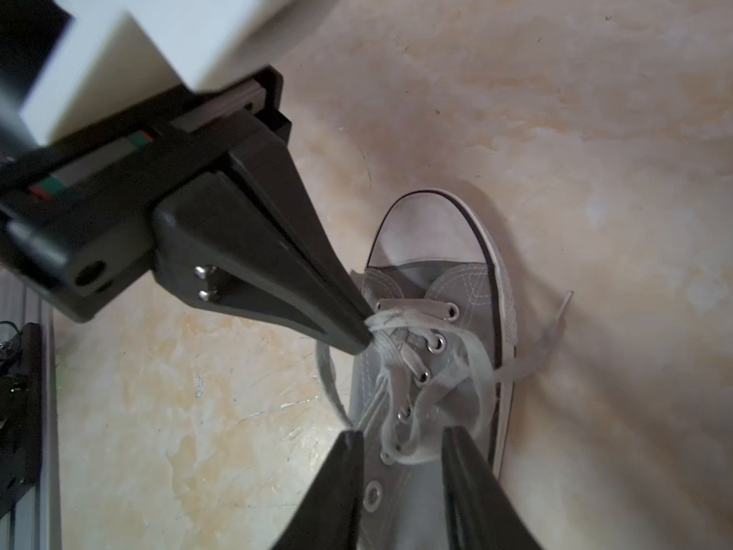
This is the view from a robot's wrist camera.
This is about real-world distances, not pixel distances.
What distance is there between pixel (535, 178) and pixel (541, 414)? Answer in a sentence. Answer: That's roughly 0.138 m.
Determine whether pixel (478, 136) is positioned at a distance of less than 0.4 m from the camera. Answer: Yes.
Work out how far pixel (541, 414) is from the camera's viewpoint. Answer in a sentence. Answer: I'd say 0.157 m.
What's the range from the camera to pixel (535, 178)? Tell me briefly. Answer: Depth: 0.206 m.
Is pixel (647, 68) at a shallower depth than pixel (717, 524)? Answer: No.
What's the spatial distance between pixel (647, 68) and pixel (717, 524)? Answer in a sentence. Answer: I get 0.244 m.
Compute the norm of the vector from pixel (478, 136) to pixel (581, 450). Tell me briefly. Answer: Roughly 0.203 m in a straight line.
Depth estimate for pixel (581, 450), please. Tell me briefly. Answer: 0.145 m from the camera.
